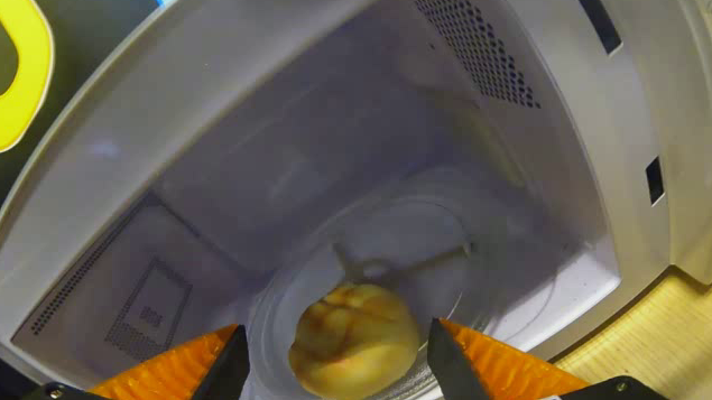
Of the two, the spot at (259,228) and the spot at (162,394), the one nearest the camera is the spot at (162,394).
The distance between the lens and the spot at (295,202) is 306 millimeters.
The range from the camera to the spot at (308,263) is 291 millimeters.
The camera is separated from the spot at (628,303) by 145 millimeters.
The distance separating the spot at (535,235) and the spot at (295,202) is roughly 193 millimeters.
The camera sees the spot at (456,258) at a depth of 213 millimeters.
In the real scene, the spot at (308,263) and the spot at (259,228) are separated by 61 millimeters, point to point.
The 3D distance between the spot at (628,303) and the spot at (456,258) comes to 109 millimeters.
